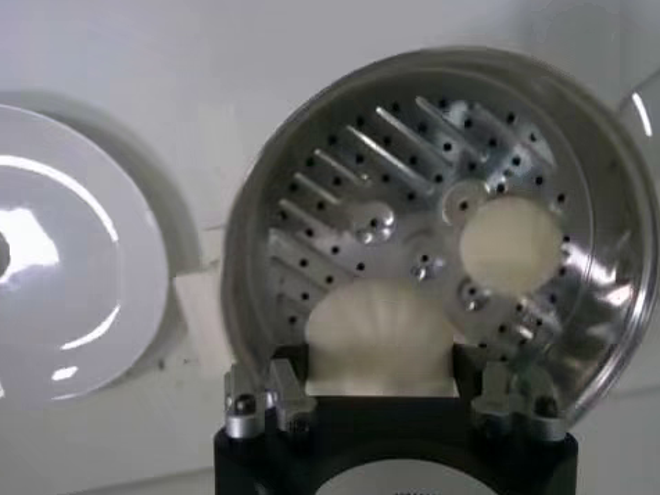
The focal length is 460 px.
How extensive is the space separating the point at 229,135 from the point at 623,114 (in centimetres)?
42.5

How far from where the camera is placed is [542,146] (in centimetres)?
34.0

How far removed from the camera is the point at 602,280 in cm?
34.9

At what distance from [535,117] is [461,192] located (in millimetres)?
77

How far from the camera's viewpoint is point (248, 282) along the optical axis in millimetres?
346

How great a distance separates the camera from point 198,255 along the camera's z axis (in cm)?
50.7

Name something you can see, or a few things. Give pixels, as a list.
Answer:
- held baozi [380,343]

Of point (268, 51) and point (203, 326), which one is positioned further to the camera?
point (268, 51)

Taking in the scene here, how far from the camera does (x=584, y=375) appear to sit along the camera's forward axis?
12.80 inches

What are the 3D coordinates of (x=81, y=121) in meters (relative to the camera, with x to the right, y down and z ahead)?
(-0.245, -0.124, 0.468)

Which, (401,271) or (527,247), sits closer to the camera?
(527,247)

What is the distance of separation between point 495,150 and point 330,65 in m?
0.20

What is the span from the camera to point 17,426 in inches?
21.60

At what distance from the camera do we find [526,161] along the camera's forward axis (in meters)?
0.34

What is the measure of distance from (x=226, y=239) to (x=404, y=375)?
0.442 feet

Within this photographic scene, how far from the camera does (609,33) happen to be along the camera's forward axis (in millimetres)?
462

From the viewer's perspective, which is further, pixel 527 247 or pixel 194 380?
pixel 194 380

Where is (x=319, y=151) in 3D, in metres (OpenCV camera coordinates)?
(-0.007, -0.070, 0.338)
